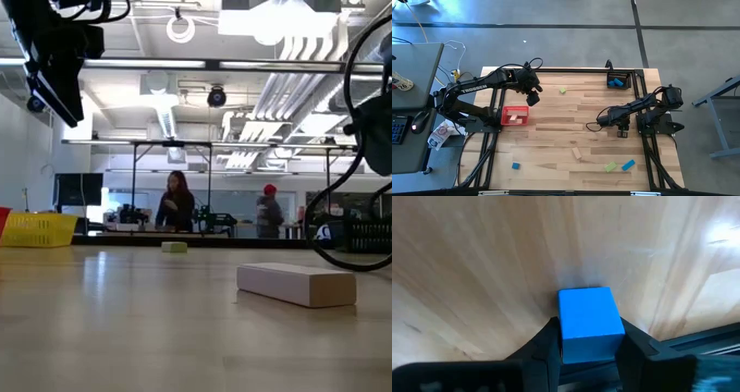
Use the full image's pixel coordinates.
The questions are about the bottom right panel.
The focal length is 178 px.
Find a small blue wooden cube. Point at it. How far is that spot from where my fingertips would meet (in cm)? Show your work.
Where the fingertips would meet: pixel (586, 324), depth: about 10.9 cm
Small blue wooden cube: pixel (589, 322), depth: about 8.4 cm
Ahead = object depth - fingertip depth = 8.4 - 10.9 = -2.5 cm
Right of the fingertips: about -0.1 cm
Down from the fingertips: about -0.5 cm
Straight-line distance = sqrt(ahead^2 + right^2 + down^2) = sqrt((-2.5)^2 + (-0.1)^2 + (-0.5)^2) = 2.6 cm
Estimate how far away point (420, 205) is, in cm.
5.7
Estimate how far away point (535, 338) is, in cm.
7.7
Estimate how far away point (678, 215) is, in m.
0.077
